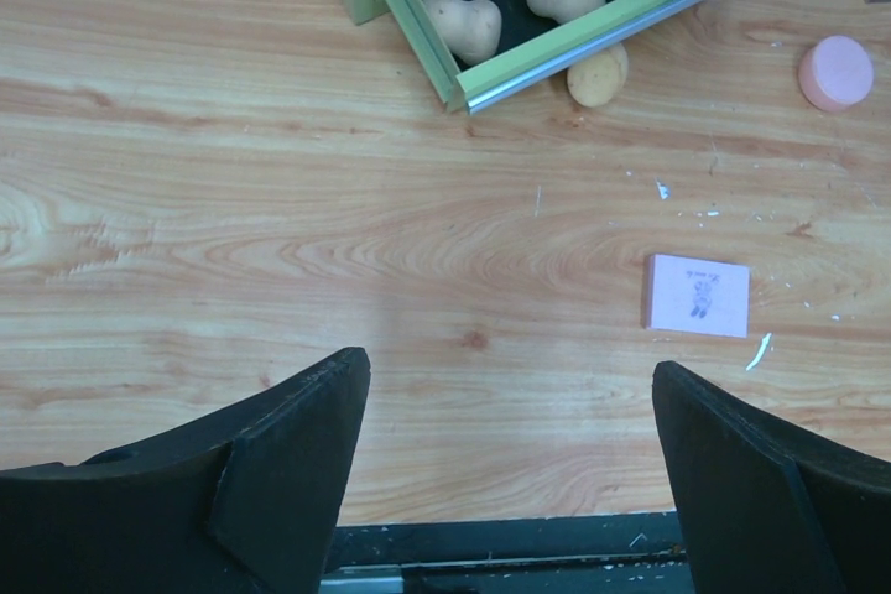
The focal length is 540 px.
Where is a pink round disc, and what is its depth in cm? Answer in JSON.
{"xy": [835, 73], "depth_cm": 40.3}
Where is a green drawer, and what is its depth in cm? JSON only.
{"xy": [482, 86], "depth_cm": 29.5}
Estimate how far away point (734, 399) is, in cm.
11.1
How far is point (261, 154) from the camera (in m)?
0.336
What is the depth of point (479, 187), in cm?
36.0
